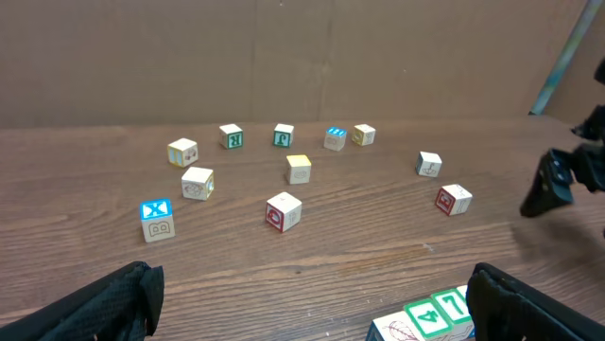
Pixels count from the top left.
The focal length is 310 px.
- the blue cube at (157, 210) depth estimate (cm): 31.8
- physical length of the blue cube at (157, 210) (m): 0.042
